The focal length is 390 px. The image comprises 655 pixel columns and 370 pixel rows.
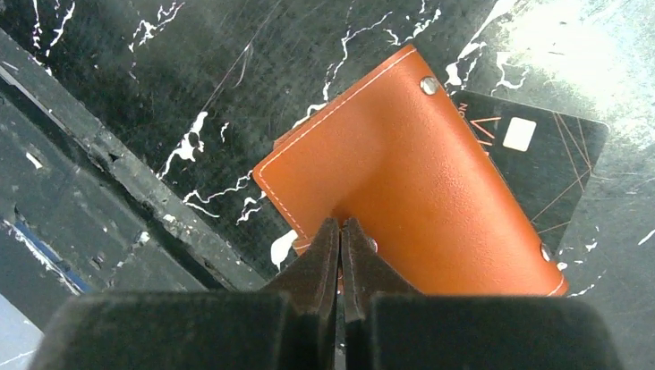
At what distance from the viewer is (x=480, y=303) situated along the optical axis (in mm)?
33

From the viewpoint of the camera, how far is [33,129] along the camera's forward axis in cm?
21.5

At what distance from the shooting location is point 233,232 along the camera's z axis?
188mm

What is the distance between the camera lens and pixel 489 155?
141 millimetres

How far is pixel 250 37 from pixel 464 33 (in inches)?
3.25

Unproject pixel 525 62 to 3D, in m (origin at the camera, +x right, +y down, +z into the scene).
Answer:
(0.068, -0.042, 0.129)

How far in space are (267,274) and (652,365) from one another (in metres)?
0.165

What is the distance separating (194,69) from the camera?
0.168 m

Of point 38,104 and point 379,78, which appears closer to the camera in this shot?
point 379,78

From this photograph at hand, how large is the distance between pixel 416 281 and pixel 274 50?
10.7 centimetres

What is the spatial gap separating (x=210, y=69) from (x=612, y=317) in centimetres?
19.1

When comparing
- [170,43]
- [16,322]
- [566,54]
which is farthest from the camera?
[16,322]

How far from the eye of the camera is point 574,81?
4.96 inches

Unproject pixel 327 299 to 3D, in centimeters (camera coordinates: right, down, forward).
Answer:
(0.0, 2.2, 7.4)

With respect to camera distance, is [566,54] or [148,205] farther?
[148,205]

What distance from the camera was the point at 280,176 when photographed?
15.7 centimetres

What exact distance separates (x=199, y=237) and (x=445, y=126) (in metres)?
0.135

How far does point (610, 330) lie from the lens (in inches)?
5.80

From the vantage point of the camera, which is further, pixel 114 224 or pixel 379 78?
pixel 114 224

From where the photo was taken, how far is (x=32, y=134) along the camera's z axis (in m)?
0.216

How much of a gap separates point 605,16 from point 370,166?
0.298 ft

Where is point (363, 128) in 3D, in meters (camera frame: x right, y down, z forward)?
(0.013, -0.021, 0.140)

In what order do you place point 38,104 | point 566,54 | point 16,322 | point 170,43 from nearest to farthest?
point 566,54, point 170,43, point 38,104, point 16,322
